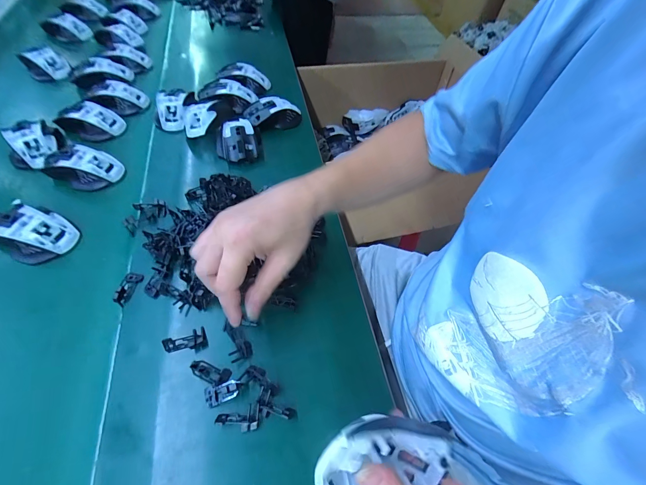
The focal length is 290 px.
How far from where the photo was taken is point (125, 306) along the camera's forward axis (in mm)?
367

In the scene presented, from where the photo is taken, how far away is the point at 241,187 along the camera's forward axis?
0.474 meters

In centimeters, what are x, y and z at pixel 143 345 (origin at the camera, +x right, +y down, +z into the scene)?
(-20.9, 12.0, 34.2)

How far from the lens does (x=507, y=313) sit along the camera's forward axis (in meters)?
0.247

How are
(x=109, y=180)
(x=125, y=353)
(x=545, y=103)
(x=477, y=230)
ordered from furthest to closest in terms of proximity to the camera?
1. (x=109, y=180)
2. (x=125, y=353)
3. (x=477, y=230)
4. (x=545, y=103)

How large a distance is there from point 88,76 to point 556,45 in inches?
32.19

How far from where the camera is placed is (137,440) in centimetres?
28.7

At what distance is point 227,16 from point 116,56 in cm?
35.8

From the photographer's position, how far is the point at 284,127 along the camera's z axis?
0.585 meters

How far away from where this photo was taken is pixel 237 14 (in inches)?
34.31

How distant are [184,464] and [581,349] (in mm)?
354

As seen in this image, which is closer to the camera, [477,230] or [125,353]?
[477,230]

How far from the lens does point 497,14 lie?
183.9 centimetres

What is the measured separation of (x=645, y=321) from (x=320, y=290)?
0.303 m

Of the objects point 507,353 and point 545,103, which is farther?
point 507,353

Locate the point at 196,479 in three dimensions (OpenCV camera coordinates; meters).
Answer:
(-0.119, 0.224, 0.276)

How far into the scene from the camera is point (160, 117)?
0.558 metres

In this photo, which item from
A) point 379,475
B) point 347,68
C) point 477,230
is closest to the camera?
point 379,475

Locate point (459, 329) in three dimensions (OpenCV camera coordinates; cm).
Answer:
(15.1, 9.6, 32.4)

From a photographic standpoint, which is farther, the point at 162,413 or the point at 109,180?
the point at 109,180

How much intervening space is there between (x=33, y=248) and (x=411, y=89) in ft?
2.926

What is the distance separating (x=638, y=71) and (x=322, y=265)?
332mm

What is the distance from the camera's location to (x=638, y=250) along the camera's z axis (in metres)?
0.175
